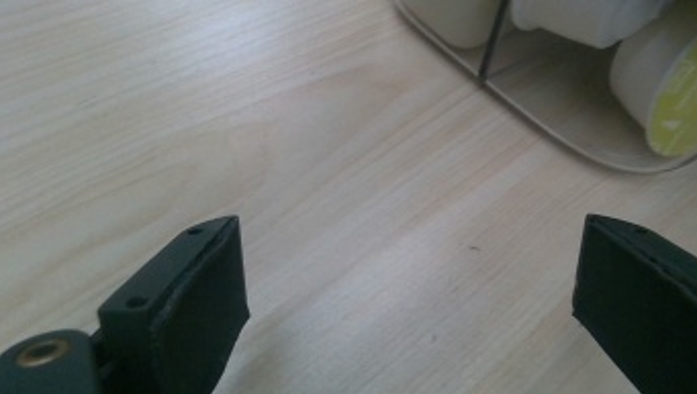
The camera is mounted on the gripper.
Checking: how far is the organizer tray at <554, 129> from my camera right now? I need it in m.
0.158 metres
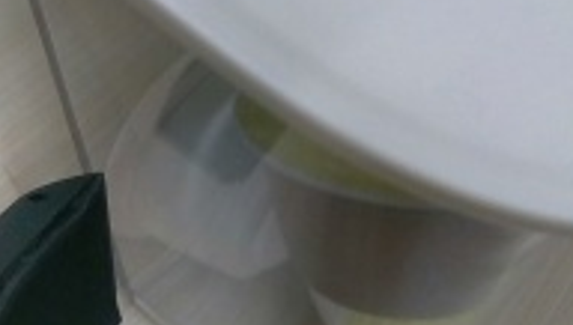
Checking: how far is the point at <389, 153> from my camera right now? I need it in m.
0.066 metres
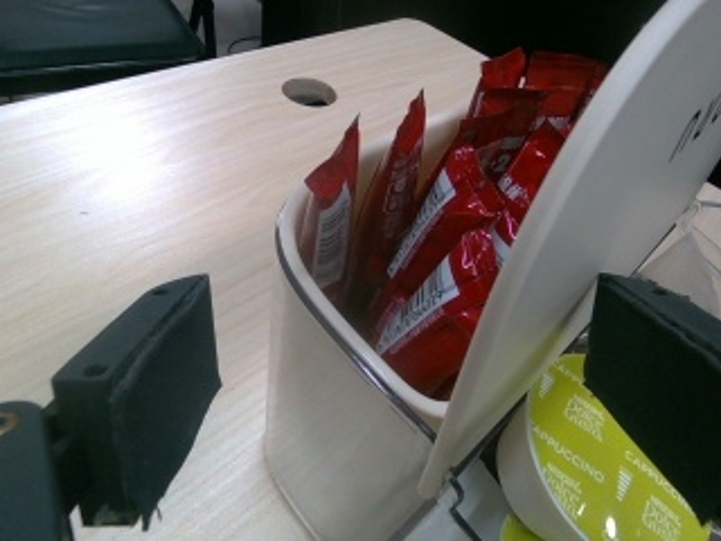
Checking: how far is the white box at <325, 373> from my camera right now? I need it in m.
0.118 metres
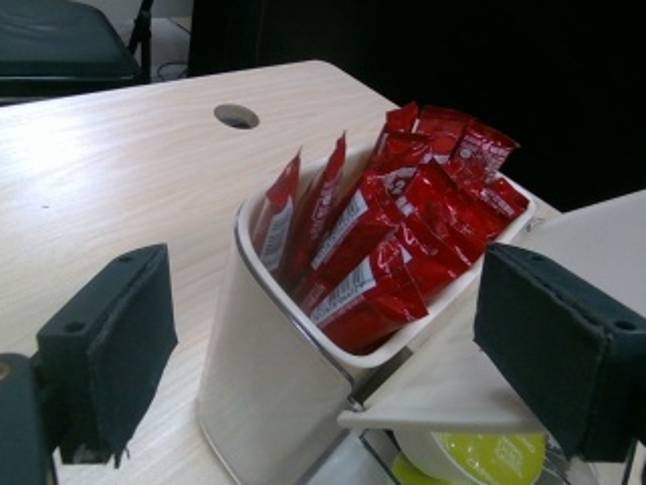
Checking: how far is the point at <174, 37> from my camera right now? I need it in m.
1.780 metres
